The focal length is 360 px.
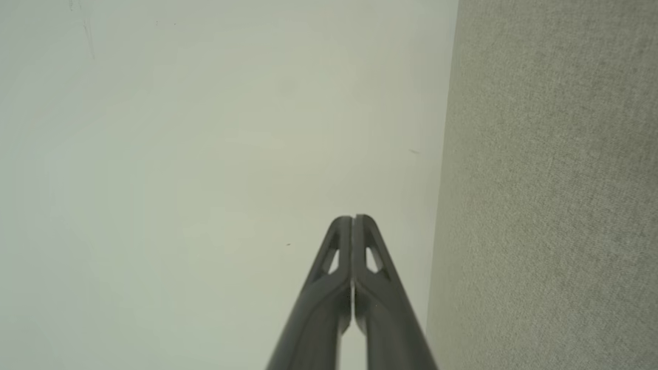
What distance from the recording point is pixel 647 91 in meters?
0.138

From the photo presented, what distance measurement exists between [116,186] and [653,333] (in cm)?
77.2

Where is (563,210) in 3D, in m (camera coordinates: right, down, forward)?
(0.133, 0.015, 0.194)

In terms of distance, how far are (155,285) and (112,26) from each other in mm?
513

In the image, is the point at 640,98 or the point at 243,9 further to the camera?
the point at 243,9

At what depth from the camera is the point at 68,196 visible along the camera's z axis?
2.340 ft

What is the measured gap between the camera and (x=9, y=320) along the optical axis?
0.863 meters

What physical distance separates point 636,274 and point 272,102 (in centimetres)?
54.7

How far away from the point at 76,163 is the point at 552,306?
2.493ft

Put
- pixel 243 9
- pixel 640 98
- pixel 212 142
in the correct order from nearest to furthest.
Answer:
pixel 640 98 < pixel 243 9 < pixel 212 142

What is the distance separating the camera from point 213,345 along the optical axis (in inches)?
34.36

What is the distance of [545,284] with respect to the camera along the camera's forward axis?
21.3 cm

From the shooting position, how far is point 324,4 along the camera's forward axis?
0.540 meters

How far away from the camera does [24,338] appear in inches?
35.11

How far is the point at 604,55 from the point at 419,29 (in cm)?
42.1

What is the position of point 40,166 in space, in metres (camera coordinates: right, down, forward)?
(-0.516, -0.033, 0.686)

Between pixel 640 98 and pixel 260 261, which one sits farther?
pixel 260 261

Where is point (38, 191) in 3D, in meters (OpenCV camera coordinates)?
(-0.537, 0.012, 0.709)

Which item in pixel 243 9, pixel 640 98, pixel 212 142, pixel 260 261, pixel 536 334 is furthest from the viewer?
pixel 260 261

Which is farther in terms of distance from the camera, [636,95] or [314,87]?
[314,87]

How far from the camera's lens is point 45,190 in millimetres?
709

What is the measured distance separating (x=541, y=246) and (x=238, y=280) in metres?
0.679

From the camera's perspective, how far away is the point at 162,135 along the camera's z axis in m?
0.650
